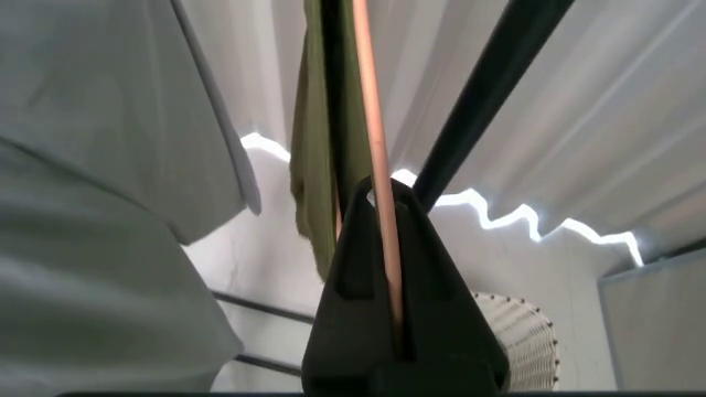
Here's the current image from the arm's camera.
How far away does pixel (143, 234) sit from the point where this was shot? Roughly 41.8 cm from the viewpoint.
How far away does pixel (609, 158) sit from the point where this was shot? Roughly 95.4 cm from the viewpoint.
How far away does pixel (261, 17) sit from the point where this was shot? Roughly 84.6 cm from the viewpoint.
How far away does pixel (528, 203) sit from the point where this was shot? Roughly 121.8 cm from the viewpoint.
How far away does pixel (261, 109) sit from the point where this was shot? Roughly 115.8 cm from the viewpoint.
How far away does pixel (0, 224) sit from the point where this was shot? Roughly 25.8 cm from the viewpoint.
